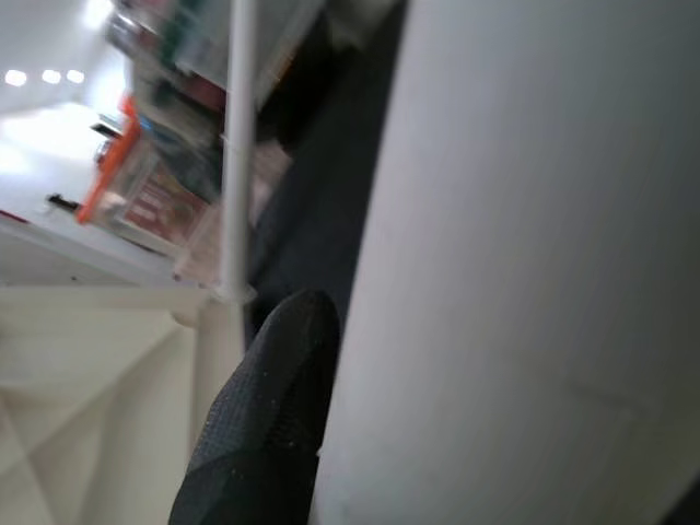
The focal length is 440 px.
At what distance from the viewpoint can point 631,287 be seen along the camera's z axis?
65mm

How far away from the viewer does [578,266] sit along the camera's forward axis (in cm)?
7.3

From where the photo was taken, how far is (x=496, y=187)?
79 millimetres

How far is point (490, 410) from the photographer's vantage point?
0.064 meters

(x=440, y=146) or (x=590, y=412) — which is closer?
(x=590, y=412)

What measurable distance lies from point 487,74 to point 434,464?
68 mm

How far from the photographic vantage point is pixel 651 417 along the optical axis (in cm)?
6.0

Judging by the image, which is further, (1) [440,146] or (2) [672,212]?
(1) [440,146]

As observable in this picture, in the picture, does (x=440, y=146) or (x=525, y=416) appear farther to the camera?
(x=440, y=146)

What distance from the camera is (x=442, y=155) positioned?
3.39 inches

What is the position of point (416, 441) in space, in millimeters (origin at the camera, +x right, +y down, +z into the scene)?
(10, 29, 69)

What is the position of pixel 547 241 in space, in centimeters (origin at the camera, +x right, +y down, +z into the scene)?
(3.3, -0.2, 7.5)

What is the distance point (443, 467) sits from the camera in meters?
0.068

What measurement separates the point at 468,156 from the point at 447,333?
0.108ft

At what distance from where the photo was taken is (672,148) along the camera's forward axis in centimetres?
6.9

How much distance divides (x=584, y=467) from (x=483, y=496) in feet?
0.050

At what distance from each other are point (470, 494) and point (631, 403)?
2.7cm

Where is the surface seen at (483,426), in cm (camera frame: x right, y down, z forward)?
(1.9, 2.5, 6.4)

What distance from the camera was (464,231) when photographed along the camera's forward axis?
0.268 ft

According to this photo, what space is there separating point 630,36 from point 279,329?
3.02 inches
